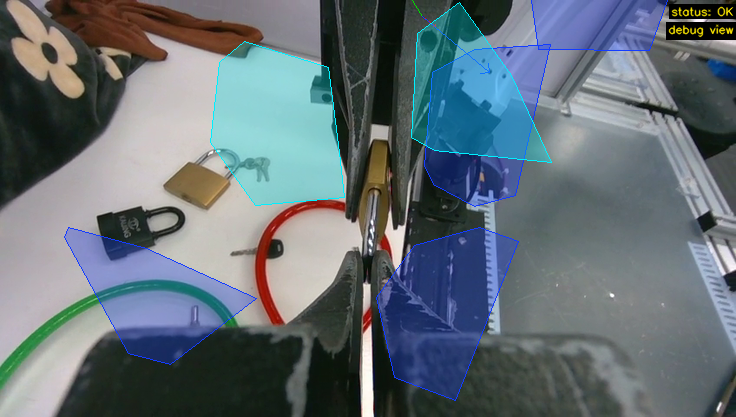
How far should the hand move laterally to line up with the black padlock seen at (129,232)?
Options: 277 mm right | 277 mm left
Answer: 277 mm left
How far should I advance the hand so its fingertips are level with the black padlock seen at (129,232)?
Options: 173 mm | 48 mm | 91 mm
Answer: 173 mm
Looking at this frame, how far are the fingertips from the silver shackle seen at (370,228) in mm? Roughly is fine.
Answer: 12 mm
